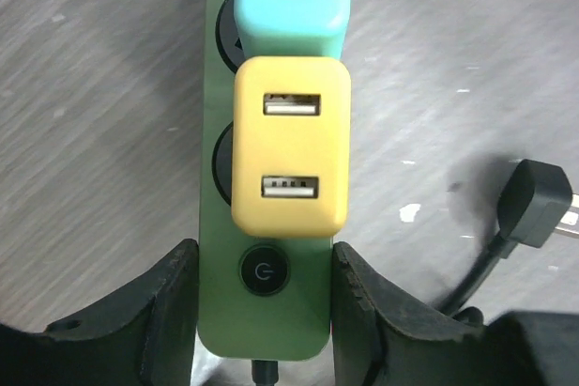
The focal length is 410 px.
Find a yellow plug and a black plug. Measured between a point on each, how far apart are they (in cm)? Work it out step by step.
Yellow plug: at (292, 125), depth ≈ 8.5 cm
Black plug: at (535, 202), depth ≈ 18.8 cm
Offset in the image plane ≈ 12.1 cm
Depth offset = 18.8 − 8.5 = 10.3 cm
Distance = √(offset in the image plane² + depth offset²) = √(12.1² + 10.3²) = 15.9 cm
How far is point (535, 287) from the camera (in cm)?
23.6
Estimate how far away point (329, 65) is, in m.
0.085
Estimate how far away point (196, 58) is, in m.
0.190
